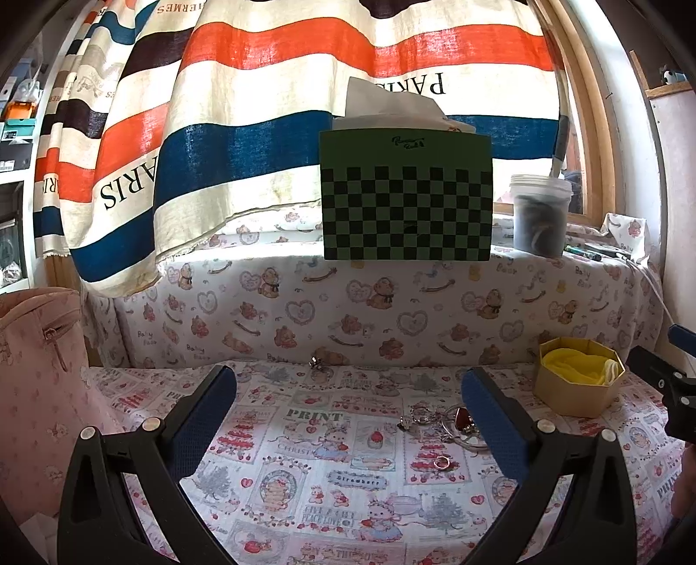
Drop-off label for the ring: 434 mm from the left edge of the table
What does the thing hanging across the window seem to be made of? Woven fabric
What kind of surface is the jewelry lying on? It is lying on a surface covered with a pink and white cloth printed with cute cartoon pictures.
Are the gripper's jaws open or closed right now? The gripper is open, with a wide gap between its jaws.
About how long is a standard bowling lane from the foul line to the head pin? It is 60 feet, or about 18.3 metres, long.
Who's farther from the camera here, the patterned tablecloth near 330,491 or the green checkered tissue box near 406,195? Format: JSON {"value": "green checkered tissue box"}
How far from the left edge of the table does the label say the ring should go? 434 mm
